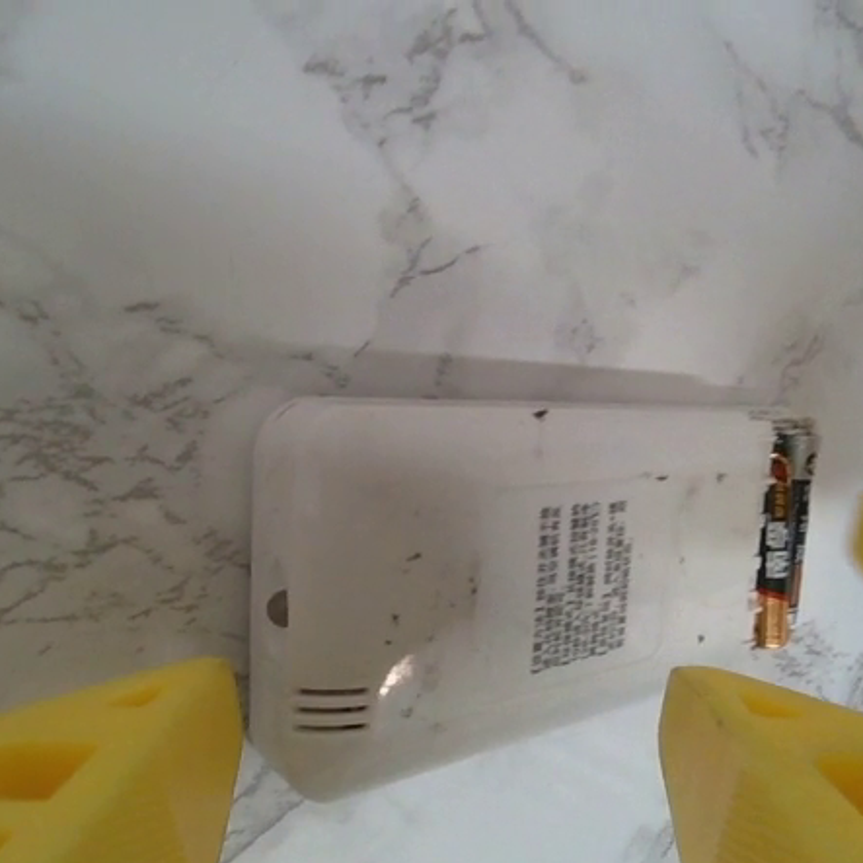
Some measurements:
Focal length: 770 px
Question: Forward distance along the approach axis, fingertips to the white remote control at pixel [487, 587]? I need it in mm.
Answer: Around 16 millimetres

